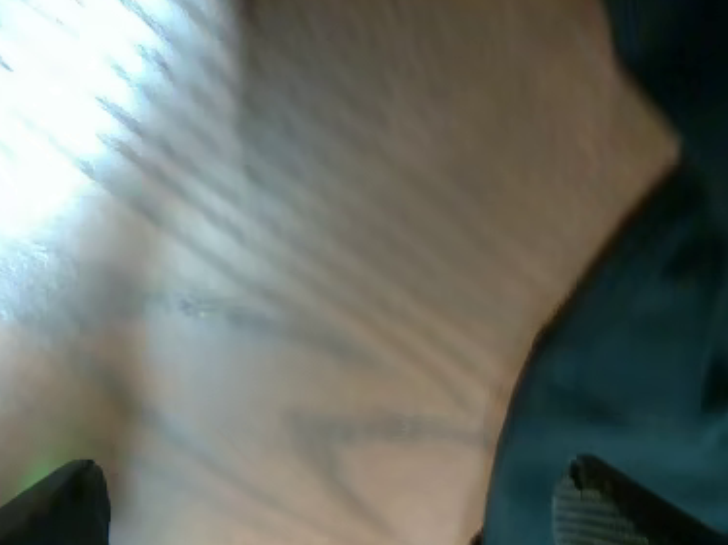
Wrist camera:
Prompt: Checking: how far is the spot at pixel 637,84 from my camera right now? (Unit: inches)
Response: Looks like 5.0 in.

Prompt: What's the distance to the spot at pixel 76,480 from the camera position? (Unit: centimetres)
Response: I'd estimate 8.9 cm.

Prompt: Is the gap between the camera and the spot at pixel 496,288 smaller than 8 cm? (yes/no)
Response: No

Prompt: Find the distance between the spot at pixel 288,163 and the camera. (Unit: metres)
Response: It's roughly 0.133 m from the lens.

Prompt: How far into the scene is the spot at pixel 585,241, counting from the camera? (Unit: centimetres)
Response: Roughly 15.3 cm.

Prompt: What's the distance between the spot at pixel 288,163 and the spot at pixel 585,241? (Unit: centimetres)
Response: They're about 7.3 cm apart.

